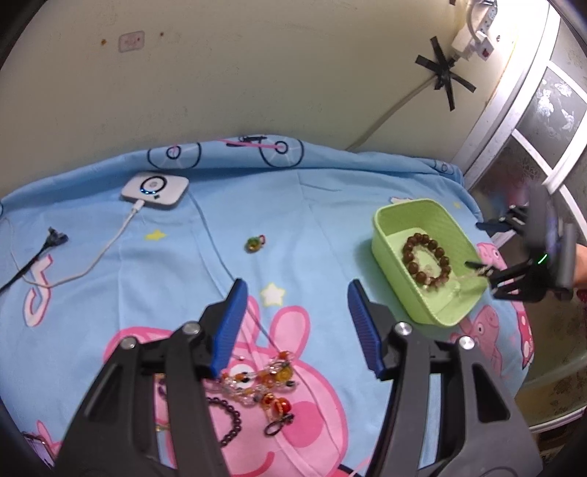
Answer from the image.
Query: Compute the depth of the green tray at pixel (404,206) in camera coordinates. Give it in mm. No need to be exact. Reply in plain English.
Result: Depth: 298 millimetres.
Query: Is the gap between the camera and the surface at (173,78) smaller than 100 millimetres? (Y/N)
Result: N.
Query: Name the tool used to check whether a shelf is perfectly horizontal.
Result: A spirit level
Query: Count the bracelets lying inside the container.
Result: There is one bracelet inside it.
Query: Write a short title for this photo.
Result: Sorting beaded jewellery on a bed
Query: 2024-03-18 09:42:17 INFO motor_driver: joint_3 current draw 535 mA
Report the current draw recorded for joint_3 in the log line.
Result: The recorded current draw for joint_3 is 535 mA.
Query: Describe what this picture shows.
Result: A black gripper reaches over a bed with a light blue patterned sheet, where beaded jewellery lies loose and in a green container, while another gripper is visible at the right edge.
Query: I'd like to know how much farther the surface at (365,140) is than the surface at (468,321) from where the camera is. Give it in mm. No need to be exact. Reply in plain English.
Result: by 138 millimetres
